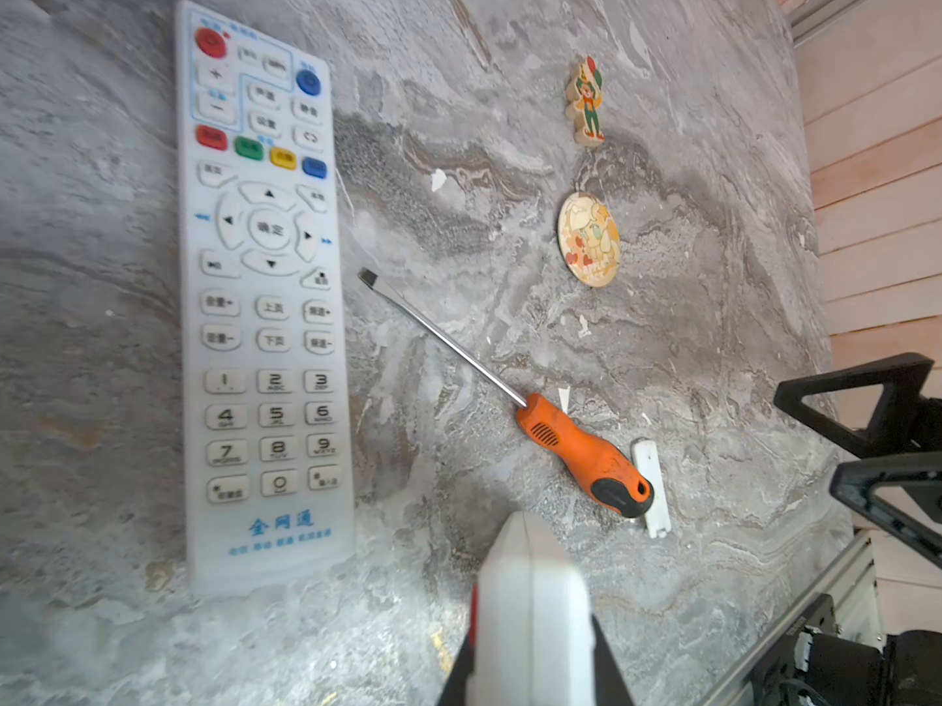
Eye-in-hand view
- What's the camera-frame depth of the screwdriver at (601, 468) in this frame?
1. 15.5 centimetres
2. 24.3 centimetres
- 2. 24.3 centimetres
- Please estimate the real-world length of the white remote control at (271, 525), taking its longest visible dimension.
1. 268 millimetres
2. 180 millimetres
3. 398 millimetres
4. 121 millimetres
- 2. 180 millimetres
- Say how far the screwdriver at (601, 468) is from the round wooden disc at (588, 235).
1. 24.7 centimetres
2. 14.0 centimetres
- 2. 14.0 centimetres
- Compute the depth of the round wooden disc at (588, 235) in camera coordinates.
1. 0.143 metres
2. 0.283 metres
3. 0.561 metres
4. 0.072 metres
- 2. 0.283 metres
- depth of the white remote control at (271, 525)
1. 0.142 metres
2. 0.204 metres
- 1. 0.142 metres
